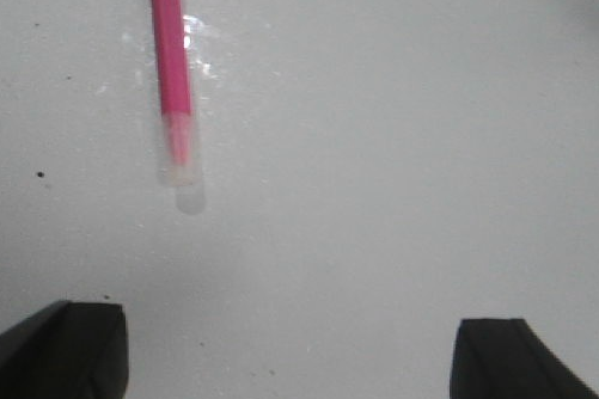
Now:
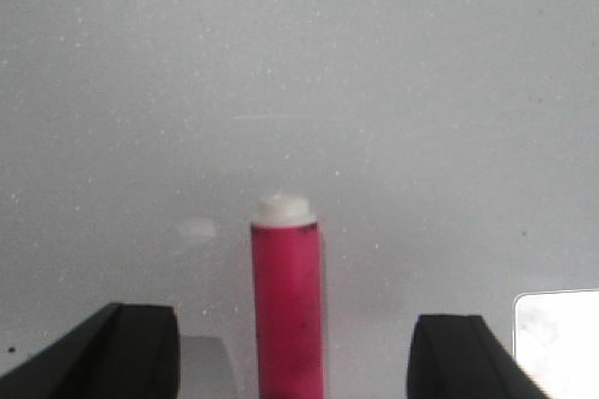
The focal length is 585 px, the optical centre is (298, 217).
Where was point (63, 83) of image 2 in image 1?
out of view
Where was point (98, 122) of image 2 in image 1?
out of view
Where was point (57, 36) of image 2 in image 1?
out of view
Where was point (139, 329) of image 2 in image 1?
on the gripper
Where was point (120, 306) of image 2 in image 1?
on the gripper
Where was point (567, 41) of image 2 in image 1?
out of view
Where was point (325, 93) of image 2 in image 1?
out of view
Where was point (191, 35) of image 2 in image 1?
out of view
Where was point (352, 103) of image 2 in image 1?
out of view
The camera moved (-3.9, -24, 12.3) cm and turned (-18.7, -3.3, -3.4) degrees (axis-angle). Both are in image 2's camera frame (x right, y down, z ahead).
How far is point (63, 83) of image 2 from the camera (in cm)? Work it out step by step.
In image 1: out of view, so can't triangulate
Depth by eye ≈ 14.6 cm
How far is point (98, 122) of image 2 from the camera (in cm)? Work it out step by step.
In image 1: out of view, so can't triangulate
Depth by eye ≈ 14.7 cm
